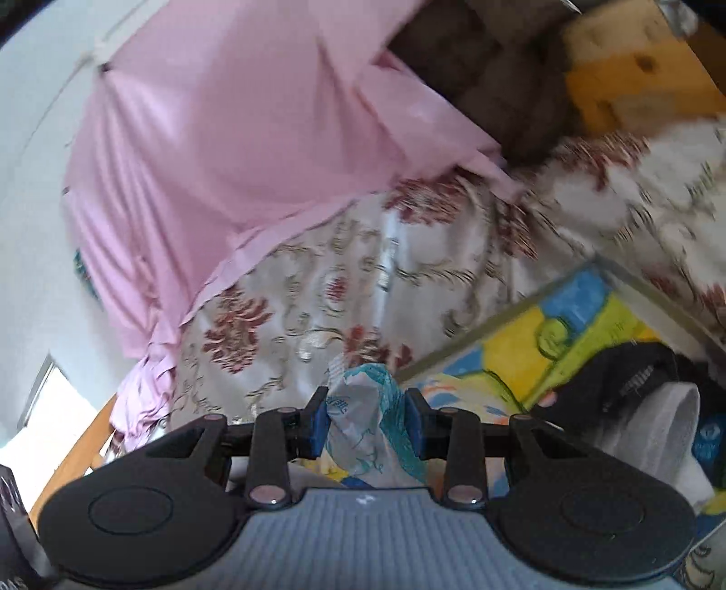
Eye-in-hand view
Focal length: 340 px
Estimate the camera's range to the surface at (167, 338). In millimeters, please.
759 millimeters.

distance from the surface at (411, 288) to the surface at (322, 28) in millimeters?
625 millimeters.

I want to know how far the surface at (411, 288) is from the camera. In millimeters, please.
407 millimeters.

